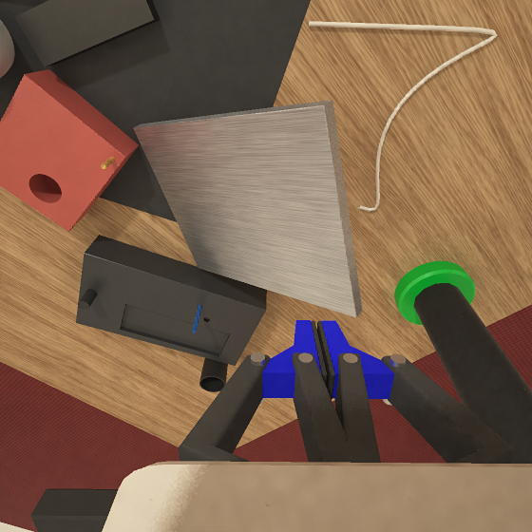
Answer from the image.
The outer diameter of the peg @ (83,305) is 1.2 cm.
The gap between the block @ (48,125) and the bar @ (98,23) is 0.7 cm.
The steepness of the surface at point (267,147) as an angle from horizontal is 38 degrees.
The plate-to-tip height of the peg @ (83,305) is 2.1 cm.
